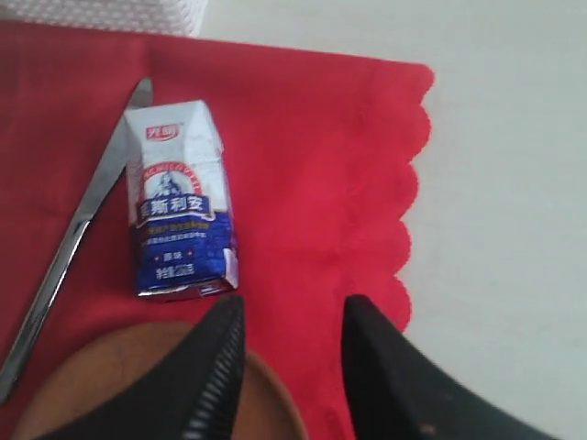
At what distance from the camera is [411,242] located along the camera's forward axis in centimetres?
26.2

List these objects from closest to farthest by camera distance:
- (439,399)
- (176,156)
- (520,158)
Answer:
(439,399) → (176,156) → (520,158)

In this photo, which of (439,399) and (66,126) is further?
(66,126)

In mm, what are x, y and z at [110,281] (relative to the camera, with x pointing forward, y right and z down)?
(259, -103, 46)

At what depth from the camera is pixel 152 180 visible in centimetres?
22.7

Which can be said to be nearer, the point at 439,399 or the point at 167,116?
the point at 439,399

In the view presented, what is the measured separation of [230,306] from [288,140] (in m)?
0.183

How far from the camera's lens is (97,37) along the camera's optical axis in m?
0.304

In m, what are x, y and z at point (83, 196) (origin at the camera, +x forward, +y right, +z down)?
(0.276, -0.127, -0.003)

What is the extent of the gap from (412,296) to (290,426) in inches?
3.72

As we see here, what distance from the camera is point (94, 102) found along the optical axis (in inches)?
11.68

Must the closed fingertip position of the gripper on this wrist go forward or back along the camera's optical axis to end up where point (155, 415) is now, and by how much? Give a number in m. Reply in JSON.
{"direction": "back", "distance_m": 0.054}

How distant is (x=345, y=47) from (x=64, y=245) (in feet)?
0.724

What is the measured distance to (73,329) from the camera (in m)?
0.250

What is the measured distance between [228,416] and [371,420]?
0.113ft

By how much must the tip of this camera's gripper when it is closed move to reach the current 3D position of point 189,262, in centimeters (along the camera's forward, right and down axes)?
(9.3, -5.0, -0.5)

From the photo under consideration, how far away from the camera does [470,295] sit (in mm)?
254

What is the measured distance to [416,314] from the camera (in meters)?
0.251

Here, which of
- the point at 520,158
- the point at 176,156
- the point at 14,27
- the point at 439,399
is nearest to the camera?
the point at 439,399

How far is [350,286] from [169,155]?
12.1 centimetres

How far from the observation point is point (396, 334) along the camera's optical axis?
0.095 meters

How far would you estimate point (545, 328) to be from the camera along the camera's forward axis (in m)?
0.247

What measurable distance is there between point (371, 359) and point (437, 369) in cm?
1.8

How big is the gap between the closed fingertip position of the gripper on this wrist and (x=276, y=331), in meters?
0.129

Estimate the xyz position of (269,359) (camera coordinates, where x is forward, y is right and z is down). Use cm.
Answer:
(23.9, -1.2, 8.3)

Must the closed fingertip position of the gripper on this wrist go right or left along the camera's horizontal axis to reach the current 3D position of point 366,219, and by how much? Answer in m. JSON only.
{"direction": "right", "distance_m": 0.042}
